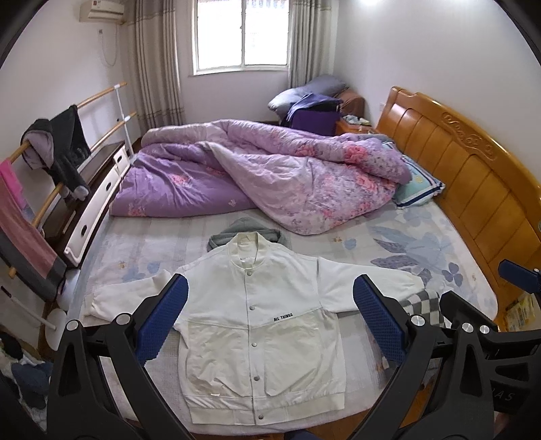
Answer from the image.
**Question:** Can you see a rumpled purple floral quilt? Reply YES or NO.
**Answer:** YES.

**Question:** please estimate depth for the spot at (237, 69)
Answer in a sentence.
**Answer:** The camera is separated from the spot at (237, 69) by 236.8 cm.

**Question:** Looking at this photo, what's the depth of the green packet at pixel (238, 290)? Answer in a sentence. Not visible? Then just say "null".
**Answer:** null

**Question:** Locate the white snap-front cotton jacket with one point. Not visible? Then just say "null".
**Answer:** (260, 325)

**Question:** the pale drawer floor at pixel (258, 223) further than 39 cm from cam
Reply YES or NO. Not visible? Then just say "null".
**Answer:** null

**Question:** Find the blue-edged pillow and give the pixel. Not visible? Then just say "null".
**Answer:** (419, 184)

